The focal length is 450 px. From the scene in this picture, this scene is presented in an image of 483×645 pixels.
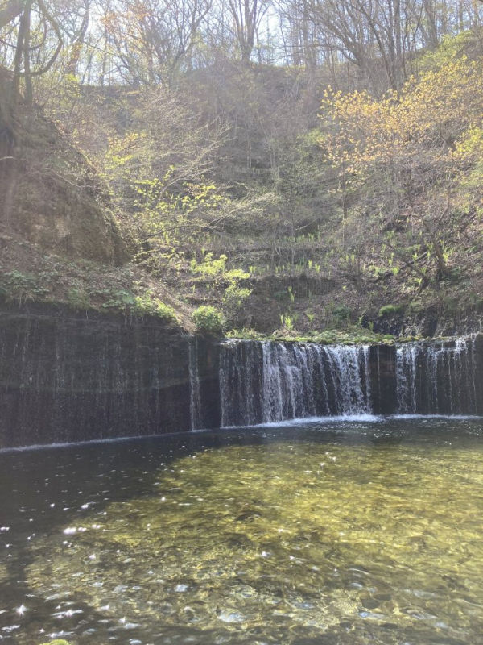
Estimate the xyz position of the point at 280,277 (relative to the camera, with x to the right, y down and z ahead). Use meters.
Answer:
(1.81, -2.07, 20.70)

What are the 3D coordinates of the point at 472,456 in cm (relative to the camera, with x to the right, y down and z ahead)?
(392, 228, 761)

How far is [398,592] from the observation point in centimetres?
354

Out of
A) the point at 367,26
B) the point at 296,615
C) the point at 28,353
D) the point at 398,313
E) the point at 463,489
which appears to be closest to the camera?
the point at 296,615

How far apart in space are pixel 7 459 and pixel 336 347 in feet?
29.3

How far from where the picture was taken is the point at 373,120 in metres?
15.0

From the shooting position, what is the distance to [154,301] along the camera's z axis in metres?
11.7

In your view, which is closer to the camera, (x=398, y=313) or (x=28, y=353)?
(x=28, y=353)

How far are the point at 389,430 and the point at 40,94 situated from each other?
1371 cm

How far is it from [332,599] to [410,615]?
57cm

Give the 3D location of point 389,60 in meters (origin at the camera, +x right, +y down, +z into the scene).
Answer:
(7.72, -13.69, 23.38)

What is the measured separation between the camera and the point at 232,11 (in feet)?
105

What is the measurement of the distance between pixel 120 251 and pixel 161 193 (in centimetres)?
232

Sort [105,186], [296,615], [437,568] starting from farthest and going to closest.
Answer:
[105,186]
[437,568]
[296,615]

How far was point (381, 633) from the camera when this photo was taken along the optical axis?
3061mm

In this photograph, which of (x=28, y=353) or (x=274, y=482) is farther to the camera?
(x=28, y=353)

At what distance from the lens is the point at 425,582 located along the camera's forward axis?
3.67m

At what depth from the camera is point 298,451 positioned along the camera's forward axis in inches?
327

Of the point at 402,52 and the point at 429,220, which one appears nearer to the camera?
the point at 429,220

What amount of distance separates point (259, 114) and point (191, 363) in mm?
20150

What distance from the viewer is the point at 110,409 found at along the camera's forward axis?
33.7 feet

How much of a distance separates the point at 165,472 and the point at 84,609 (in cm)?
371

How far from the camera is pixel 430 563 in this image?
397 centimetres
